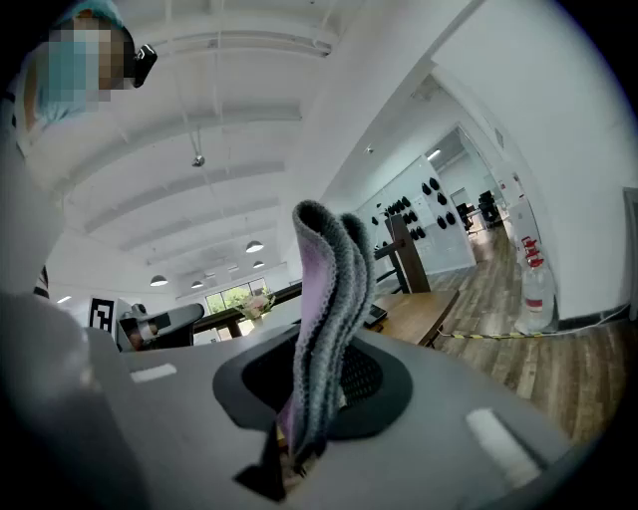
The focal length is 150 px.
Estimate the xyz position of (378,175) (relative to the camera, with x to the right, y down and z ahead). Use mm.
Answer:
(1660, -2045, 3638)

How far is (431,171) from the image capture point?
8.385 ft

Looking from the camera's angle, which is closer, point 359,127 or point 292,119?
point 359,127

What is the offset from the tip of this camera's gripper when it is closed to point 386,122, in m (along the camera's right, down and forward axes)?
(0.795, -1.522, 1.195)

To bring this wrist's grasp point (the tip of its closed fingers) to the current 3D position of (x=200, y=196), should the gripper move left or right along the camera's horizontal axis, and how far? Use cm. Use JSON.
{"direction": "left", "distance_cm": 296.4}

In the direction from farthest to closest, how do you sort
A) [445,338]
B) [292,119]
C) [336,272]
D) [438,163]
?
[438,163] → [292,119] → [445,338] → [336,272]

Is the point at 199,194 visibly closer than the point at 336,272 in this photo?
No

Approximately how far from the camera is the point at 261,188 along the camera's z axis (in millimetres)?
4049

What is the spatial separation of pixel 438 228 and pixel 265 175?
439.9 cm

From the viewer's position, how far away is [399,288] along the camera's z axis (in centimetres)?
137.5

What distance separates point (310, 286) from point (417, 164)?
4028 mm

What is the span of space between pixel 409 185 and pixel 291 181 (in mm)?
2915

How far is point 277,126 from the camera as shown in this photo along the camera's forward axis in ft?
7.890

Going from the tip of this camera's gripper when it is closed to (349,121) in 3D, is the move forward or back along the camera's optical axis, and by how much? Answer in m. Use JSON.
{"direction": "forward", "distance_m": 1.418}

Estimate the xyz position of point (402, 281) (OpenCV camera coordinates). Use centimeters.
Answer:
(86.5, 30.0, 138.8)

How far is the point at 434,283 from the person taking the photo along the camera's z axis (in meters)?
2.809

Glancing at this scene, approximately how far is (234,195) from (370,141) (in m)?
3.728

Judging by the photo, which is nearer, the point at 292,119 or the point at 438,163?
the point at 292,119

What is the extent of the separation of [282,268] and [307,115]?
5.583m

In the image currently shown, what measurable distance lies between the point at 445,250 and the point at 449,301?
10.815ft

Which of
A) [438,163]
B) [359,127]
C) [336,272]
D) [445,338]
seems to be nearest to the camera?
[336,272]

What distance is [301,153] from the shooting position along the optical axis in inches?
109.51

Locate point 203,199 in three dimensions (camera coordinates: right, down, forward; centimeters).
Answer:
(-299.2, -138.6, 335.0)

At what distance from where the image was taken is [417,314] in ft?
1.927

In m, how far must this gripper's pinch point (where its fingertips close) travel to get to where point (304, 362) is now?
0.037

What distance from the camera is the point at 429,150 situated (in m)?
2.381

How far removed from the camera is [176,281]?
5.211m
